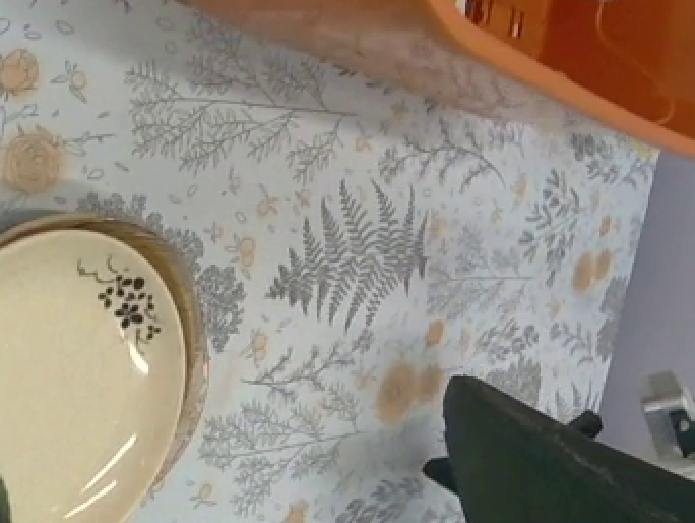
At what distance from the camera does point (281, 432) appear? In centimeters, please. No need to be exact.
roughly 50 centimeters
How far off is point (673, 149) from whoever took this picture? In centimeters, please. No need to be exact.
roughly 44 centimeters
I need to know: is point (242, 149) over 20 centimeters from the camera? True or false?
true
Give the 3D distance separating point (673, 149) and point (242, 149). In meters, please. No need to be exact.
roughly 0.22 meters
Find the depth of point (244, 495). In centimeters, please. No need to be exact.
roughly 48 centimeters
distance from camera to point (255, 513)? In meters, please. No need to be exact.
roughly 0.49 meters
